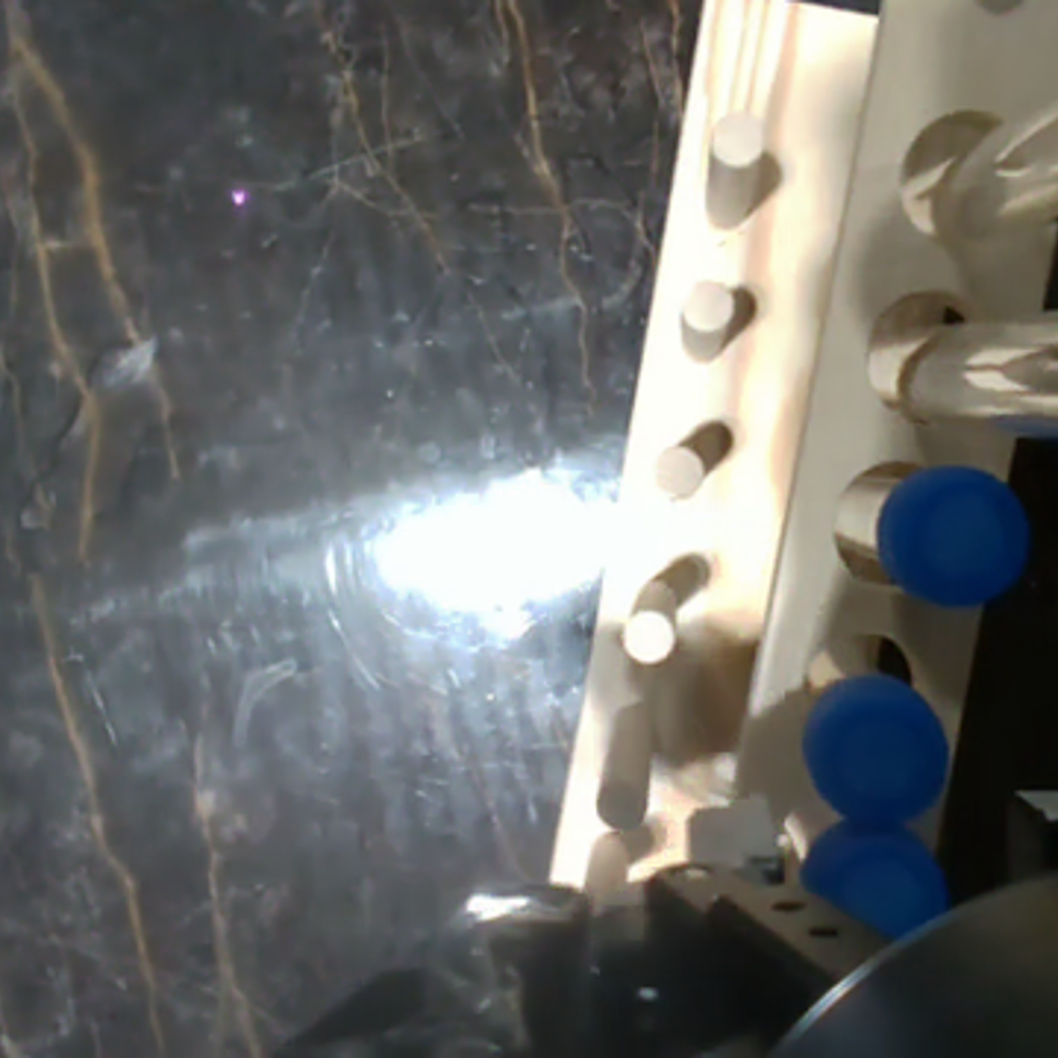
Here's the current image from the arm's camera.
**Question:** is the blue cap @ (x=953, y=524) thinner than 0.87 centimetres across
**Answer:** No

